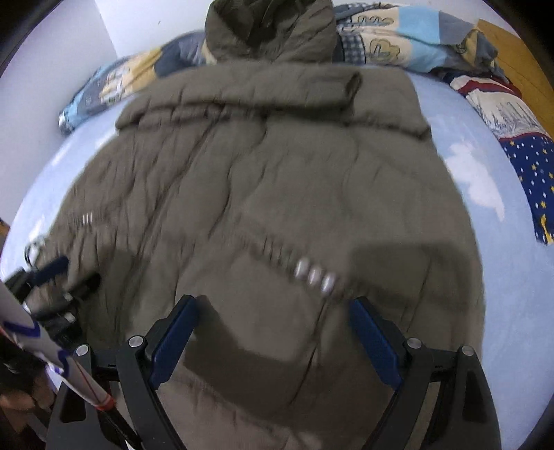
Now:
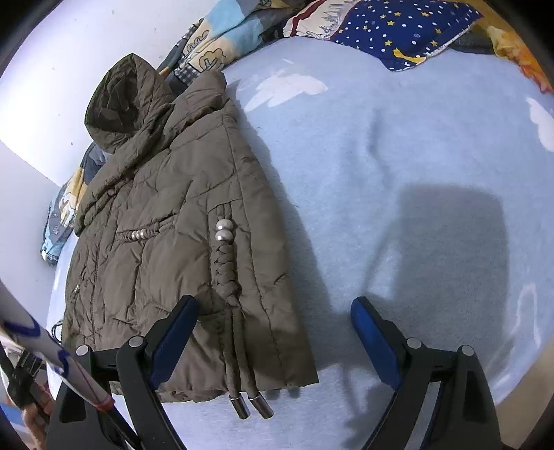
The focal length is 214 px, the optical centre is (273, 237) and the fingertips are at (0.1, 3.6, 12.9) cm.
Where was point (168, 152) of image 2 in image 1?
[351, 137]
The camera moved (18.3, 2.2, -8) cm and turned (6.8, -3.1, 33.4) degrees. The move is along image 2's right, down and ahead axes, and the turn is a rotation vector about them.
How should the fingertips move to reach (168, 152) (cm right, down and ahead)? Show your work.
Same point in image 1: (351, 137)
Lens distortion: too large to triangulate
Depth by eye ≈ 26.0 cm
Right of the camera ≈ -14.9 cm
Down from the camera ≈ -12.2 cm
Offset = (right, down, depth) - fingertips = (-14.9, -12.2, 26.0) - (0.1, 3.6, 12.9) = (-15.0, -15.8, 13.1) cm
Between the fingers? no
